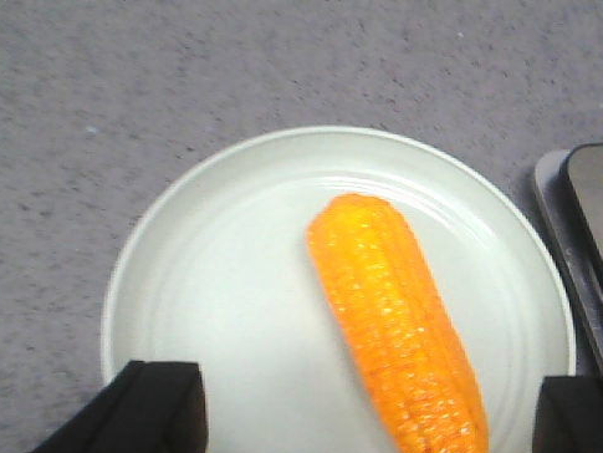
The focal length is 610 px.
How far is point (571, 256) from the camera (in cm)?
30.7
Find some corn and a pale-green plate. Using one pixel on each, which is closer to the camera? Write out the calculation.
Corn: pixel (398, 356), depth ≈ 24.1 cm
Pale-green plate: pixel (231, 280), depth ≈ 28.0 cm
Comparison: 24.1 < 28.0
Answer: corn
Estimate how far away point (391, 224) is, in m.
0.26
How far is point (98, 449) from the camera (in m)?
0.08
